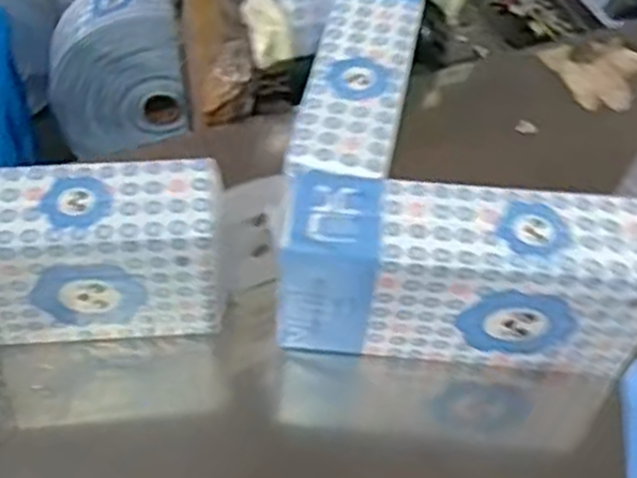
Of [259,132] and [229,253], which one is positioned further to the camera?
[259,132]

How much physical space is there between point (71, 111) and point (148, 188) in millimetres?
1191

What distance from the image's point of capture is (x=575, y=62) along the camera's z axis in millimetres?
1061

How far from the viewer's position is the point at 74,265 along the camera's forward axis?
670 mm

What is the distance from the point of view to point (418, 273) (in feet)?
2.181

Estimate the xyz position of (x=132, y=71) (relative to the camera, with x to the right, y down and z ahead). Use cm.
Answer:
(-41.0, -36.7, 175.4)

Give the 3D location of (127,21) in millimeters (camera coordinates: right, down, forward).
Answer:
(-405, -459, 1701)

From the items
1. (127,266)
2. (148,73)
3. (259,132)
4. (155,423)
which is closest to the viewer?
(127,266)

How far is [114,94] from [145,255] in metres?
1.190

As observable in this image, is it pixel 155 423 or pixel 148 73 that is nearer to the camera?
pixel 155 423

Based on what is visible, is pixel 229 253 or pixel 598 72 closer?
pixel 229 253

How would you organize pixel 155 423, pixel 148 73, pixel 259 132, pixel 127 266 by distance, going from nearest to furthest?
pixel 127 266
pixel 155 423
pixel 259 132
pixel 148 73

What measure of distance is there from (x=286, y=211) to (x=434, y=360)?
21.8 centimetres

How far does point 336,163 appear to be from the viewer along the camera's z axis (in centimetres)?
71.3

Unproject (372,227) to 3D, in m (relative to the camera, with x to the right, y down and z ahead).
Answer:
(0.044, -0.009, 0.675)

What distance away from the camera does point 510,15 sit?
7.324 feet

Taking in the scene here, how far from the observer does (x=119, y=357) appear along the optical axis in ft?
2.549

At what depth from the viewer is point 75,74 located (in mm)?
1745

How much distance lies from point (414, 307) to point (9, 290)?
14.02 inches

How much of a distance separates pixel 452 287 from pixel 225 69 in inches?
18.50

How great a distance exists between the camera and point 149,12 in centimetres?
170.5

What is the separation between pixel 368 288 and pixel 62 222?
264 millimetres

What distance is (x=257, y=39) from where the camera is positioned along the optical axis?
0.944 metres
